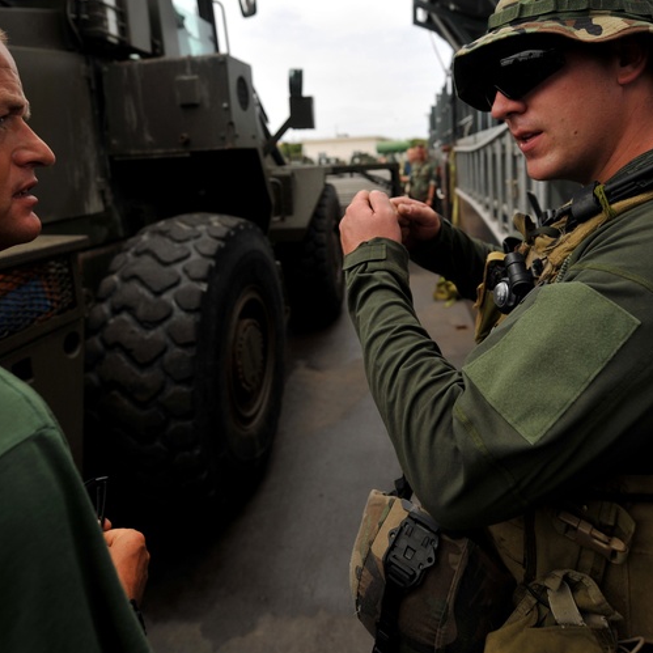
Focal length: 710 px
The real width of the velcro patch is roughly 105 mm.
Measured from the camera, the closer of the velcro patch and the black sunglasses is the velcro patch.
Based on the photo, the length of the velcro patch is estimated at 158 mm.
